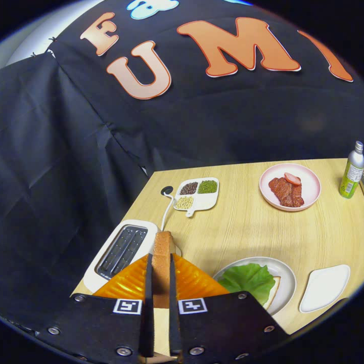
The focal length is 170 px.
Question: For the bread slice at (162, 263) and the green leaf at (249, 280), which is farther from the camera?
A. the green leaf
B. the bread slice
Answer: A

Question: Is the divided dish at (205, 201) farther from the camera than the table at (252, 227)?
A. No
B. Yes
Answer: B

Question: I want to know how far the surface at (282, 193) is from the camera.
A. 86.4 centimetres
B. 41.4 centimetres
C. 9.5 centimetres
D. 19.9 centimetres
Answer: B

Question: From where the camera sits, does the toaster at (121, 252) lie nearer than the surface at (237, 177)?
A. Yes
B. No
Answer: A

